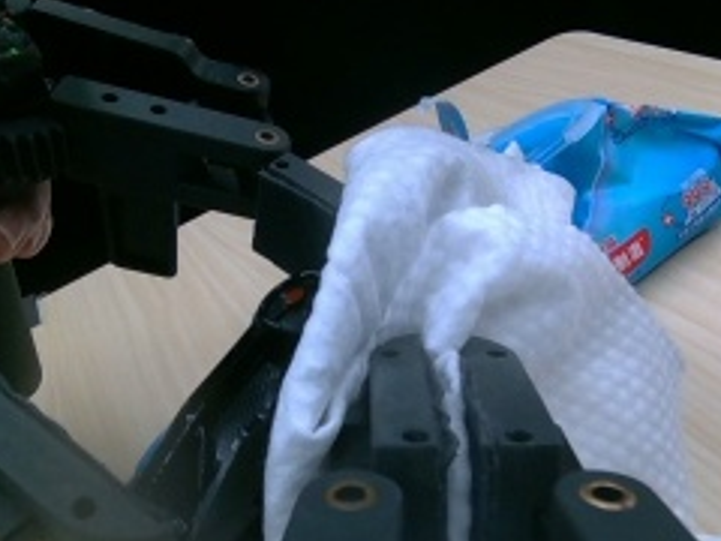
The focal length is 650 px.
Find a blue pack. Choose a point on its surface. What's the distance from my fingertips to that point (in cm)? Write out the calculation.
Where the fingertips would meet: pixel (431, 400), depth ≈ 11.2 cm
Blue pack: pixel (650, 160), depth ≈ 32.8 cm
Forward = object depth - fingertip depth = 32.8 - 11.2 = 21.6 cm
Right of the fingertips ≈ 12.8 cm
Down from the fingertips ≈ -10.5 cm
Total distance = √(forward² + right² + down²) = √(21.6² + 12.8² + (-10.5)²) = 27.2 cm
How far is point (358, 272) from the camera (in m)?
0.098
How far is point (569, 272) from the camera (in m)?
0.124
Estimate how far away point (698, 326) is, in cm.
30.2
